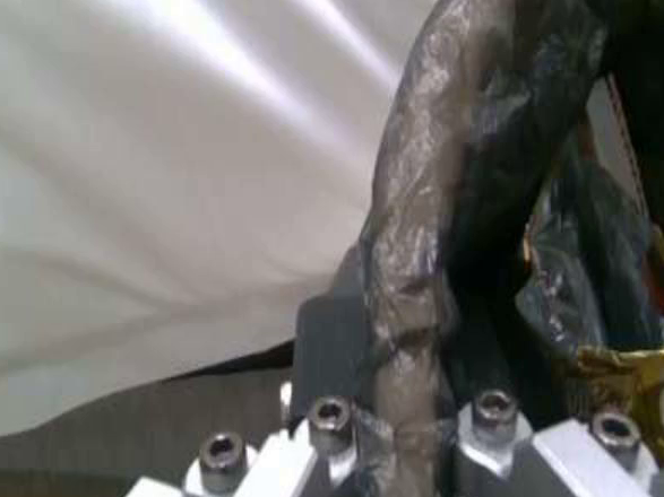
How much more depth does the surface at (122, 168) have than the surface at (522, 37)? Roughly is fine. About 113 mm
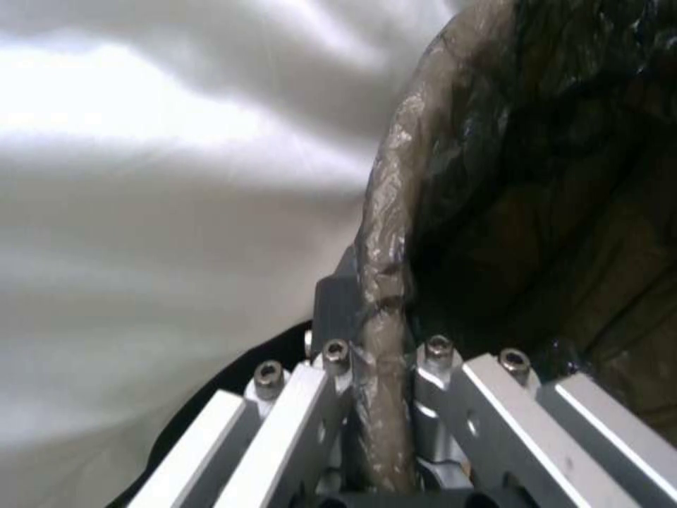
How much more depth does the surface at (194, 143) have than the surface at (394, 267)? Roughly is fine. About 43 mm
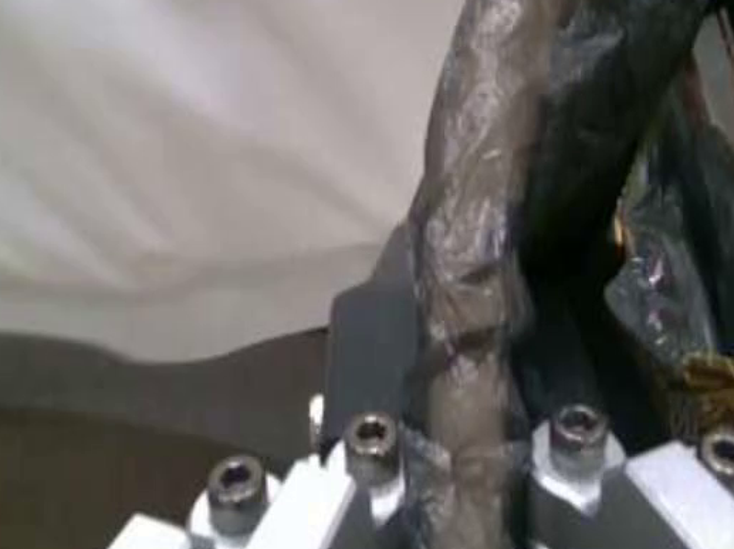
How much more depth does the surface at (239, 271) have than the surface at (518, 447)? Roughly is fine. About 226 mm
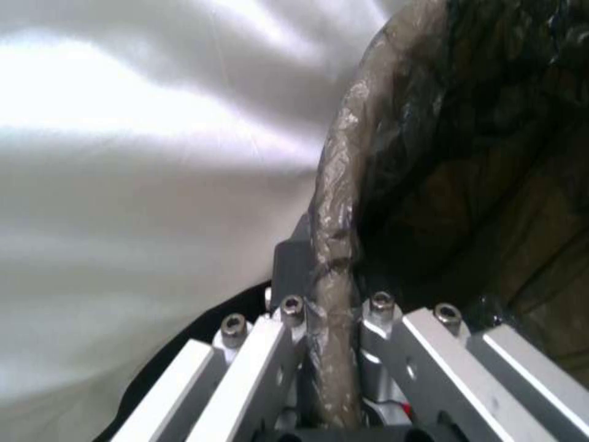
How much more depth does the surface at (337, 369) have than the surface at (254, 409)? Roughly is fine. About 22 mm
